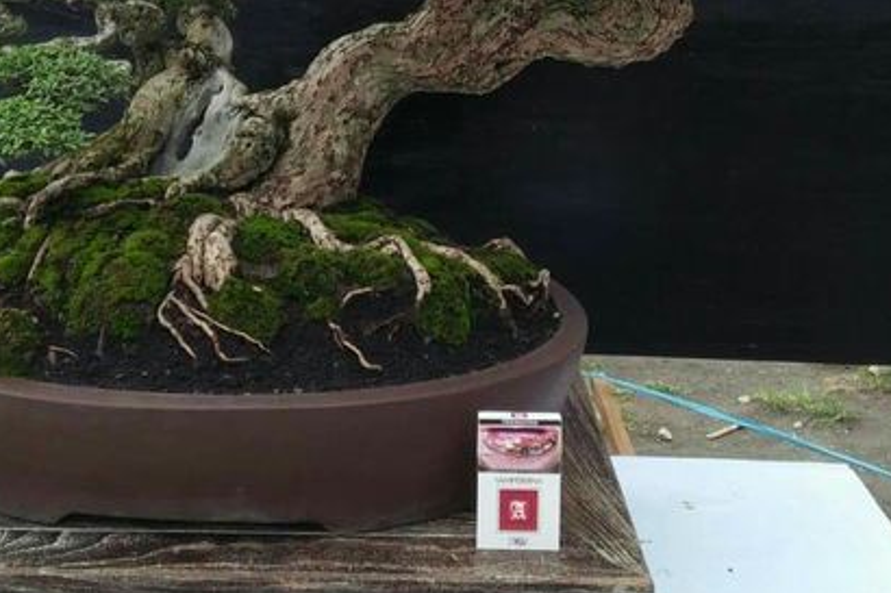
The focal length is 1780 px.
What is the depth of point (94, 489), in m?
1.172
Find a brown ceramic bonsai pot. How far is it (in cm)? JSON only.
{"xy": [216, 442], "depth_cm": 114.2}
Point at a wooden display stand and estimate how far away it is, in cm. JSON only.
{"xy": [155, 585], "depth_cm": 110.7}
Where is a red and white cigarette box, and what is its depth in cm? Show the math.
Position in the image: (520, 481)
Edge pixels: (518, 411), (520, 548)
Apparent size = sqrt((520 - 518)**2 + (548 - 411)**2) = 137 px
Actual size ~ 8.9 cm
Depth = focal length * actual size / apparent size = 1780 * 8.9 / 137 = 115.6 cm
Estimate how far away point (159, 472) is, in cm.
115.5
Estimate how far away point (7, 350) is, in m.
1.192
